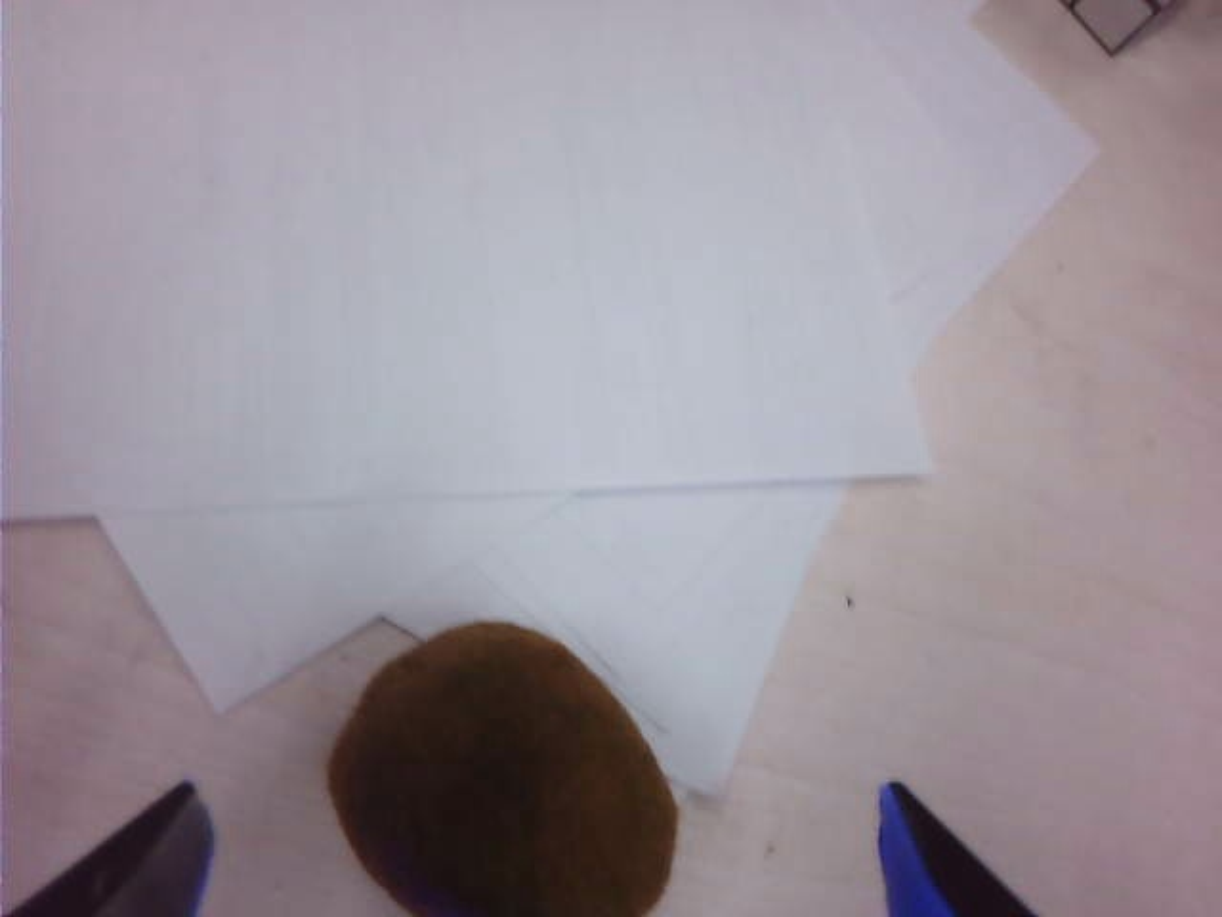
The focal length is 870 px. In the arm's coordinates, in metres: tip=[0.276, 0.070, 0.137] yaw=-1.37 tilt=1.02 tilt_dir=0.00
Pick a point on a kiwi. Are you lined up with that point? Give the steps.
Kiwi: pixel (501, 772)
Going straight down, the gripper lands at: (462, 818)
Error right in the picture ≈ 0.006 m
Error up in the picture ≈ 0.007 m
Picture right, in the arm's axes = (cos(yaw), sin(yaw)) = (cos(-1.37), sin(-1.37)) = (0.199, -0.980)
Picture up, in the arm's axes = (-sin(yaw), cos(yaw)) = (0.980, 0.199)
Move = error right · picture right + error up · picture up = 0.006 · (0.199, -0.980) + 0.007 · (0.980, 0.199) = (0.008, -0.004) m
New position = tip + move = (0.276, 0.070) + (0.008, -0.004) = (0.284, 0.066) m
Length of the move = √(0.008² + (-0.004)²) = 0.009 m
Lined up (within 0.02 m)? 0.009 < 0.02, so yes
